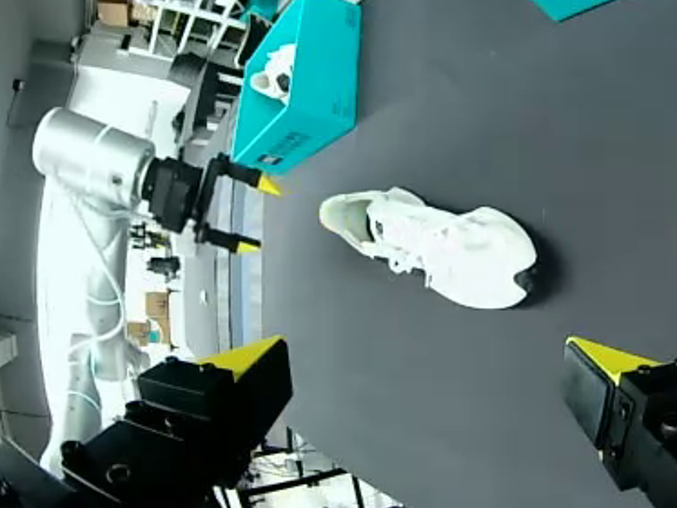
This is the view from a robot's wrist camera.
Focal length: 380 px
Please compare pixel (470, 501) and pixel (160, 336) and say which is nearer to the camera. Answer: Pixel (470, 501)
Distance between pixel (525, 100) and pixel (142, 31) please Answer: ~5510 mm
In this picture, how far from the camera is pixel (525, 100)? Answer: ~363 mm
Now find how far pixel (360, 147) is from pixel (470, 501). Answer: ~593 mm
